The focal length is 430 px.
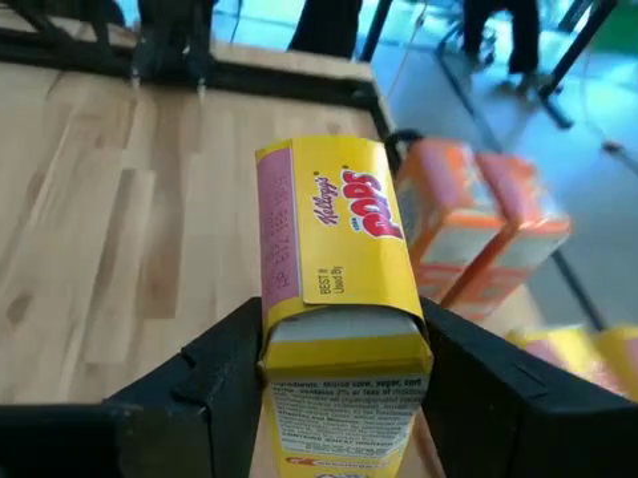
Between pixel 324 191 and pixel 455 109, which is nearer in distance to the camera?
pixel 324 191

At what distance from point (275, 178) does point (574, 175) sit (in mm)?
2925

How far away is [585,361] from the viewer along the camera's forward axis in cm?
19.9

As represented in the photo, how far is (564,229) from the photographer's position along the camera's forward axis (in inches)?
10.55

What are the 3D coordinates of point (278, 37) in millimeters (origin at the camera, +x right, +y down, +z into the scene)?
(-259, -1271, 2701)

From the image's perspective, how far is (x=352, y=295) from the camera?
87 millimetres

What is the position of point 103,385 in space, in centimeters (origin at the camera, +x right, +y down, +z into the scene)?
(-20.3, 13.8, 39.3)

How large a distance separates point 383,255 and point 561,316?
6.607 ft

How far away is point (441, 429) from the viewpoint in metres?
0.085

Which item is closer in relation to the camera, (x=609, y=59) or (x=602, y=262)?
(x=602, y=262)

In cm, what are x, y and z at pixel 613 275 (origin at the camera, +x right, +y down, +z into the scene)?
(138.7, 17.3, 207.6)

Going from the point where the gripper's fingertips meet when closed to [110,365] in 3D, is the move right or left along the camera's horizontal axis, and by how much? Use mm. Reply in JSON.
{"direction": "left", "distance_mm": 208}

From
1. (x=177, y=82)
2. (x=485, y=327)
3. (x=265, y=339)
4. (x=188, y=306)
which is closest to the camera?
(x=265, y=339)

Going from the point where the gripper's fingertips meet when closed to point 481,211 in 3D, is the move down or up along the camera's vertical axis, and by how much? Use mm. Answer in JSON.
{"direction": "up", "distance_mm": 35}

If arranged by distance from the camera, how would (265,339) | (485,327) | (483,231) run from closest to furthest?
(265,339), (483,231), (485,327)

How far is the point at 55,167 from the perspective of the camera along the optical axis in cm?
54.7

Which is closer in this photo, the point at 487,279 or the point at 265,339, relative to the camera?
the point at 265,339

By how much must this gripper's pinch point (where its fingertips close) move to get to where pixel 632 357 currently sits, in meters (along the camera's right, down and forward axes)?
(0.147, 0.040, 0.106)

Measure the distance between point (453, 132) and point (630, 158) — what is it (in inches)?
50.27

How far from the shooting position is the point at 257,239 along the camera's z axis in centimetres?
55.5

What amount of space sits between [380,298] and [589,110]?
375.2cm

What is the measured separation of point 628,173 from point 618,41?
169.3cm

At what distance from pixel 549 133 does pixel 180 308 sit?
9.856 ft

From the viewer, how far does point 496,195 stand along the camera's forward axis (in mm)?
281

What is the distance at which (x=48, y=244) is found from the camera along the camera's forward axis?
1.551 ft

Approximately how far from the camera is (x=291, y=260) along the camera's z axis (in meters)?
0.093

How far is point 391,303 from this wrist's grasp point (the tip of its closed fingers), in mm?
24
